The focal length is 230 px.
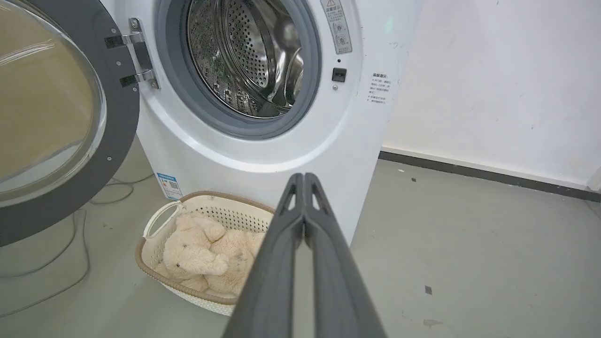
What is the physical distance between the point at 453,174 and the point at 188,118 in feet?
3.42

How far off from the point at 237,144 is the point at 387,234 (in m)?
0.54

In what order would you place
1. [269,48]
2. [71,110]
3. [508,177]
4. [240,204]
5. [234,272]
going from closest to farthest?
[71,110] → [234,272] → [240,204] → [269,48] → [508,177]

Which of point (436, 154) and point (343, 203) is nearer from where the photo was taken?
point (343, 203)

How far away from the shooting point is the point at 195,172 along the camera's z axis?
64.0 centimetres

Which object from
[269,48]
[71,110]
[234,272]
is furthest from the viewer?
[269,48]

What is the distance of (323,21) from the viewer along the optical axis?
356 mm

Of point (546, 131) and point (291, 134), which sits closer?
point (291, 134)

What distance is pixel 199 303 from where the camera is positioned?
49.0 centimetres

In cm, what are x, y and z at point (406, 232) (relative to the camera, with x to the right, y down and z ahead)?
(35.0, 20.8, 74.2)

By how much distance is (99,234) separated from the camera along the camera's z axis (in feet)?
2.26

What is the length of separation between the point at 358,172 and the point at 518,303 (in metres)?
0.57

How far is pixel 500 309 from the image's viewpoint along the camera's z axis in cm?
55.6

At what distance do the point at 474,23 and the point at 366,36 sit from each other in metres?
0.61

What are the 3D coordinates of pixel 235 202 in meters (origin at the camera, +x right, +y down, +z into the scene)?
(-0.173, 0.092, 0.620)

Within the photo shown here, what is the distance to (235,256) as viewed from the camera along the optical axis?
52.8 centimetres

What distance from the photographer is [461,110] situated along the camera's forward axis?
0.83 m

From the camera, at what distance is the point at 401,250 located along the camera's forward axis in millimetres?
691

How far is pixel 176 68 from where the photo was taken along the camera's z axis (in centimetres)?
49.5

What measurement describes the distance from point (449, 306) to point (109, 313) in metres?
0.83

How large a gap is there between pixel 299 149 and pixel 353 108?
0.16 metres

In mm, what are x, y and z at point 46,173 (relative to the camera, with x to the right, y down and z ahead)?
(-417, 9, 358)

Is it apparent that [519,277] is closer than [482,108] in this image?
Yes
